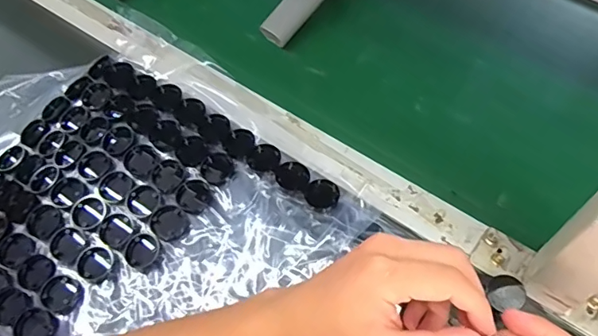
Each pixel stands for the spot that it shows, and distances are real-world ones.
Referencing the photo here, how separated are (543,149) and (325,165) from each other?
0.202 meters

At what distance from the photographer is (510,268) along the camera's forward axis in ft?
1.312

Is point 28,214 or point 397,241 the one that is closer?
point 397,241

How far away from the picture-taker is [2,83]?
54.6cm

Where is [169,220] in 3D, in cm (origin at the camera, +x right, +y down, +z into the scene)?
(-11.1, 4.6, 43.2)

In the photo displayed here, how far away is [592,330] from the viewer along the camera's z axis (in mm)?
371

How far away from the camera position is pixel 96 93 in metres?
0.509

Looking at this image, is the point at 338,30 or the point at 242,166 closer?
the point at 242,166

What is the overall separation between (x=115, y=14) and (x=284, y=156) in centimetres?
26.8

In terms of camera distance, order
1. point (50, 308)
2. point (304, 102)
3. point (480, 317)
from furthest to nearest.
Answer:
point (304, 102)
point (50, 308)
point (480, 317)

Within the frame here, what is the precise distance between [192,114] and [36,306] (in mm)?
212

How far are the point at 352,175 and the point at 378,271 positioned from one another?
0.176 metres

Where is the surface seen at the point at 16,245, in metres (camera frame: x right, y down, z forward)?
(-0.245, 0.068, 0.440)

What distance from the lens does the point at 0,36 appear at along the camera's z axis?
623 millimetres

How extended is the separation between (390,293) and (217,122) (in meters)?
0.255

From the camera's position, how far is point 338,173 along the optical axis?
1.505ft

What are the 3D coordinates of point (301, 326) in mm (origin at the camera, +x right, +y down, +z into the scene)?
(2, 103, 317)

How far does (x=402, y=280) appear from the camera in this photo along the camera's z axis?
0.291 m

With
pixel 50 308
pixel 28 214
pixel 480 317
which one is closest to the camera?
pixel 480 317

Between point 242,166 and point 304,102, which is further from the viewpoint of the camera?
point 304,102

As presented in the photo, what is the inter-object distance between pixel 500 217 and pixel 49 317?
0.389 meters

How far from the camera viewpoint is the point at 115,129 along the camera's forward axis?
18.90 inches

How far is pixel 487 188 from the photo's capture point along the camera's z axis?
1.458ft
